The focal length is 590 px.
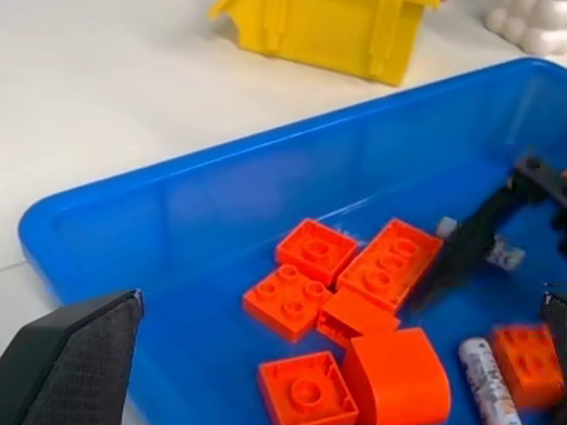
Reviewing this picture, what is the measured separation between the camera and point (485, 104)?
1.229 feet

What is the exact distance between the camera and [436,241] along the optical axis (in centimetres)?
29.3

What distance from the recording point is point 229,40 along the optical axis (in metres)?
0.513

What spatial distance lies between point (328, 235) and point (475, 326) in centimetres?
8.1

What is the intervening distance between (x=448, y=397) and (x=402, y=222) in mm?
115

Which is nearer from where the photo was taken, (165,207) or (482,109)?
(165,207)

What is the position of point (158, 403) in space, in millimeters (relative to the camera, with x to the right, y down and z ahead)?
(-34, 52, 157)

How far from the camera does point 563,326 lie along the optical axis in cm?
9.6

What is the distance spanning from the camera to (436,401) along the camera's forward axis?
8.08 inches

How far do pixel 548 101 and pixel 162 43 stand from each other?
11.72 inches

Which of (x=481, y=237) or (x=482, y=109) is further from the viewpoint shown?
(x=482, y=109)

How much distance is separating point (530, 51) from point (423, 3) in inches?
8.66

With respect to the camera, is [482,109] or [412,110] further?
[482,109]

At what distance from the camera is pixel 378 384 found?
0.201 meters

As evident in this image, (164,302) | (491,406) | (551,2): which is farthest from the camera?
(551,2)

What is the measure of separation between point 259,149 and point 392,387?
11.9cm

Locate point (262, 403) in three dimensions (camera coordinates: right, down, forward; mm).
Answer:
(-8, 74, 221)

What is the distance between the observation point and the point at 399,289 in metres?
0.267

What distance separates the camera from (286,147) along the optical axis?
0.274 meters

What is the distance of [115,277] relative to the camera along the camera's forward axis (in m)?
0.245

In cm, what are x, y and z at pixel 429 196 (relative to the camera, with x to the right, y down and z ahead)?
(8.6, -0.9, 34.8)

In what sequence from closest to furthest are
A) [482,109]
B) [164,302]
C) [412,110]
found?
[164,302] < [412,110] < [482,109]

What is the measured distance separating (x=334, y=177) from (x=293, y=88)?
171 millimetres
